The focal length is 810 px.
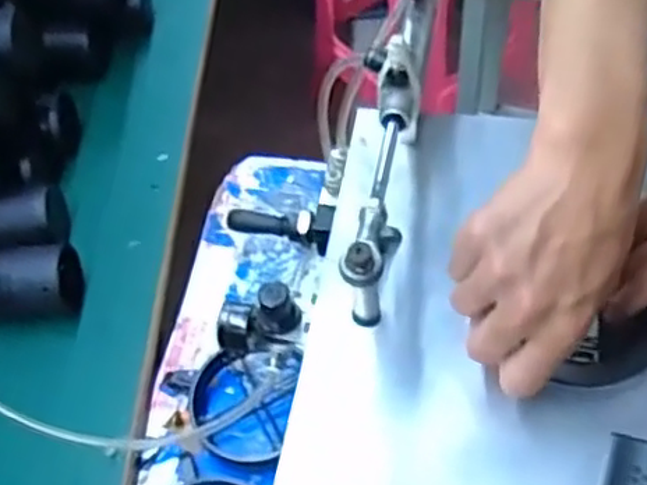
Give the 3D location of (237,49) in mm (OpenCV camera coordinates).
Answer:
(-236, -530, 2281)

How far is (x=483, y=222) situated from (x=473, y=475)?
0.139 m

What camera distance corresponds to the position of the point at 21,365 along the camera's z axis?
632 mm

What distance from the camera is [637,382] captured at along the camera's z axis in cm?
42.3

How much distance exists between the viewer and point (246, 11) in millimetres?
2270

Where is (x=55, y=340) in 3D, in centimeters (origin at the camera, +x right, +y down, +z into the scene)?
(-21.5, 8.0, 64.8)

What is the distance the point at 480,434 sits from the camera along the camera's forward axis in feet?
1.389

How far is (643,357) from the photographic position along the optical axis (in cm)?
42.5

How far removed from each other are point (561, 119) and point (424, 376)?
153 mm

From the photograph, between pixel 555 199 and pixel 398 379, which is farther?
pixel 398 379

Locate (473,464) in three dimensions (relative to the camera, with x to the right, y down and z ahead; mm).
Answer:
(80, 119, 420)

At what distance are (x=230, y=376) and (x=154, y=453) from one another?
0.080 m

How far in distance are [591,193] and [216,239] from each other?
0.411 m

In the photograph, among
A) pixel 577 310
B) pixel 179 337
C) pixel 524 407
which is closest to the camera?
pixel 577 310

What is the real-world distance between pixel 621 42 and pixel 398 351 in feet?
0.644

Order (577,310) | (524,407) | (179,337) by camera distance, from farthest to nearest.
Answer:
(179,337)
(524,407)
(577,310)

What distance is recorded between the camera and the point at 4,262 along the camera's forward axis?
0.654 meters

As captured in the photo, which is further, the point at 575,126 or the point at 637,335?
the point at 637,335

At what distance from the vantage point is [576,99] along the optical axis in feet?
1.270

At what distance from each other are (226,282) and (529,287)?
37.0 centimetres

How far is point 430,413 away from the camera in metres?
0.430

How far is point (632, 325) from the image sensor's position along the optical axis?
16.96 inches
